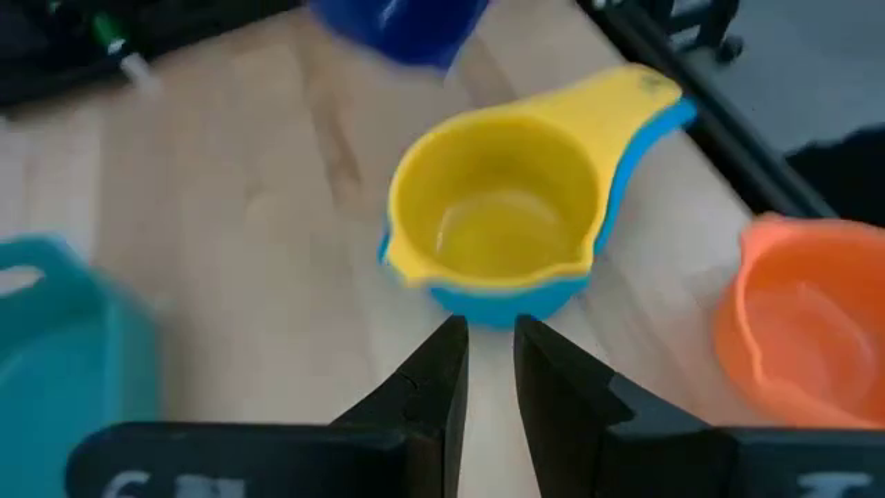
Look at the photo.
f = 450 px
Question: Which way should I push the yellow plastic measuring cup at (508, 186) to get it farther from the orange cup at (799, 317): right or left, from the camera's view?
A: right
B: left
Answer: B

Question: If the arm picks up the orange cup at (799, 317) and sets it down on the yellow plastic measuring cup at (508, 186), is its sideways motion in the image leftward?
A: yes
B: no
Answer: A

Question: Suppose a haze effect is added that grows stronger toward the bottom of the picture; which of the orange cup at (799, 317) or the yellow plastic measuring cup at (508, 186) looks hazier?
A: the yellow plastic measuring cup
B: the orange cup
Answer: B

